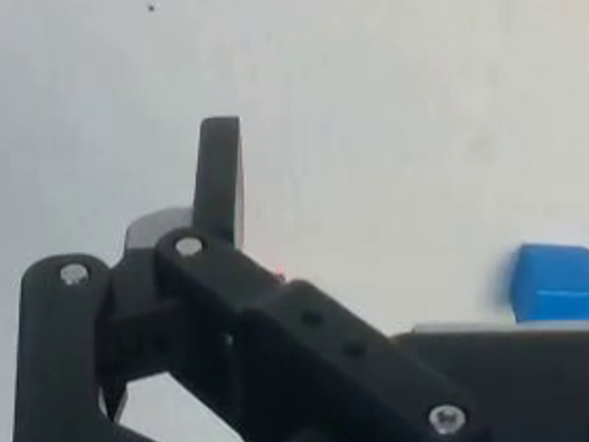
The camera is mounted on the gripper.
Give a pixel on the small blue cube, and its distance along the optical axis in centimeters.
Answer:
[556, 280], 52 cm
What is the distance between the camera and the spot at pixel [457, 255]? A rough figure will do.
Answer:
54 cm.
